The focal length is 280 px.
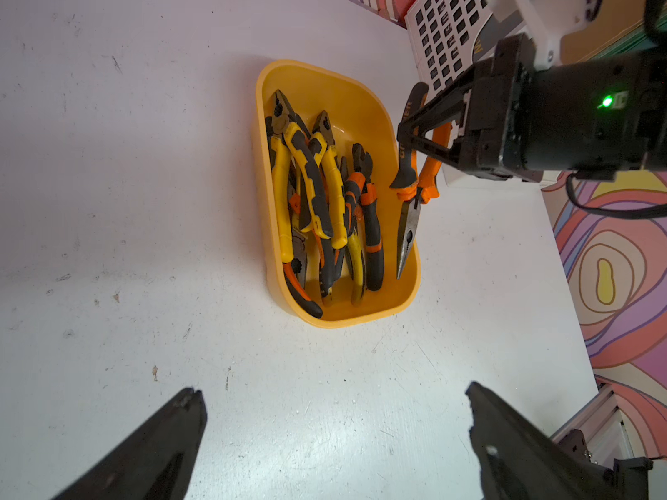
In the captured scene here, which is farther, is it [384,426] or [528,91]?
[384,426]

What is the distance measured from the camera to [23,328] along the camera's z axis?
19.1 cm

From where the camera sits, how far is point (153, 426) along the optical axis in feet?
0.246

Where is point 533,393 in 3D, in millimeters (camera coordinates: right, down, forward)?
(335, 225, 472)

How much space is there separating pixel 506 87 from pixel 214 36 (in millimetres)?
308

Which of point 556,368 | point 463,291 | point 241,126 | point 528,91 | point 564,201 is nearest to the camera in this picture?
point 528,91

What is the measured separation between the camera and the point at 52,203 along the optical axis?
0.210m

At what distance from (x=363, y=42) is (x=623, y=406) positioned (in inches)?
34.59

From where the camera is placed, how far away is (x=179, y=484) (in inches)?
3.27

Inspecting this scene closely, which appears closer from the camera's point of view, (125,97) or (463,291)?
(125,97)

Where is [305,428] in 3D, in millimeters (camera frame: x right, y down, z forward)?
(-27, 162, 272)

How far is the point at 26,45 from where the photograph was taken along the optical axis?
222 mm

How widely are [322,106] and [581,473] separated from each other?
1.145 ft

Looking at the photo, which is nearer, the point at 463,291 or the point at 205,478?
the point at 205,478

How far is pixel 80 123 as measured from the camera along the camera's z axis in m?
0.229

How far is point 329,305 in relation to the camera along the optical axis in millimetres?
286

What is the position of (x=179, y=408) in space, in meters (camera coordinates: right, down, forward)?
(-0.046, 0.044, 0.084)

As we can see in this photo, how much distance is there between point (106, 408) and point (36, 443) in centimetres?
3.7

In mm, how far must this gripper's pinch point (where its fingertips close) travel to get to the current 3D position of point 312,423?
212

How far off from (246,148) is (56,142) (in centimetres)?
15.1

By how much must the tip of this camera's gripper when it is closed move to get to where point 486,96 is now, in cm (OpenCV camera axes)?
(9.3, -13.7, 7.3)

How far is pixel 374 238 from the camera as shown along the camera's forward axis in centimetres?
32.7

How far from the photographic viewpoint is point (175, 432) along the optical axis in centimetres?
8.1

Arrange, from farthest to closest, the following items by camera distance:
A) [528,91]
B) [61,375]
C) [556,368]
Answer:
[556,368]
[61,375]
[528,91]

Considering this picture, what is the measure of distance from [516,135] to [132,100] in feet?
1.021

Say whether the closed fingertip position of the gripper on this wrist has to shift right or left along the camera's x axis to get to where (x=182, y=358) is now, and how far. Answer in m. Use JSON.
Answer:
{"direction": "left", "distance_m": 0.125}

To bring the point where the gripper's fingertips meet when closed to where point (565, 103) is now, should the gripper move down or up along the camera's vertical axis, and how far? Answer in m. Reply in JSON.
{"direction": "up", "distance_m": 0.127}
